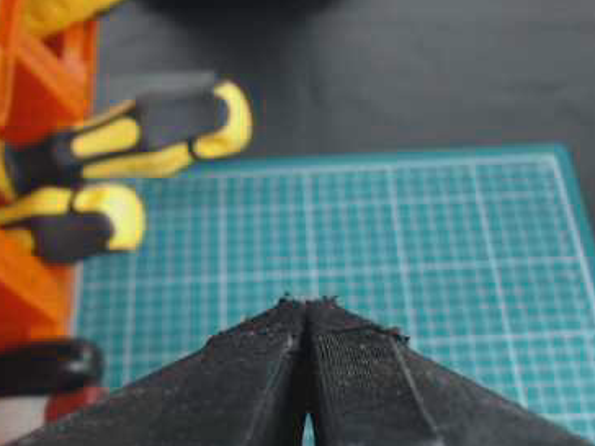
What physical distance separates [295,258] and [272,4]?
0.227m

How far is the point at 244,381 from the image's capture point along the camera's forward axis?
106mm

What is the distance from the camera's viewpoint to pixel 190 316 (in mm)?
556

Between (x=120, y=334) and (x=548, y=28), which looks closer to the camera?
(x=120, y=334)

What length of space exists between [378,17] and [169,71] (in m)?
0.148

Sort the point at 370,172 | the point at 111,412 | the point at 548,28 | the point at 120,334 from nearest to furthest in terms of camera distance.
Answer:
the point at 111,412, the point at 120,334, the point at 370,172, the point at 548,28

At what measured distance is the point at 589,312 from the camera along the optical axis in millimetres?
551

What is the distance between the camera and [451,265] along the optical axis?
22.61 inches

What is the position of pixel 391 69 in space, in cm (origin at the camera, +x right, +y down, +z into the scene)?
(6.1, -10.0, 68.2)

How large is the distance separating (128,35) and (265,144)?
0.463 ft

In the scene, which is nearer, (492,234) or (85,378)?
(85,378)

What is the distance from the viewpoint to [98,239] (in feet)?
1.188

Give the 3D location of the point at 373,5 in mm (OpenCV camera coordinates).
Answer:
(53, -150, 725)

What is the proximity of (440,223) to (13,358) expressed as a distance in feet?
1.037

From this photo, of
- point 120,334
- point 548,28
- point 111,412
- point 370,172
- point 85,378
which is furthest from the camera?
point 548,28

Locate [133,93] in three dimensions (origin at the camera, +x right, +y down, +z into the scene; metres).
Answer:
(-0.104, -0.082, 0.668)

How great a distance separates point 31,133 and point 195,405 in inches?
14.27

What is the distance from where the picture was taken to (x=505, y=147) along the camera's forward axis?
634 millimetres

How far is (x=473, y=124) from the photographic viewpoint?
2.123 ft

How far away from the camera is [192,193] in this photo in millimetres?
614

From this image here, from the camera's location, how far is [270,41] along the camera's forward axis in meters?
0.702

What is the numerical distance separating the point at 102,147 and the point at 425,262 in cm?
24.1

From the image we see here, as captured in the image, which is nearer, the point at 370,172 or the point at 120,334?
the point at 120,334
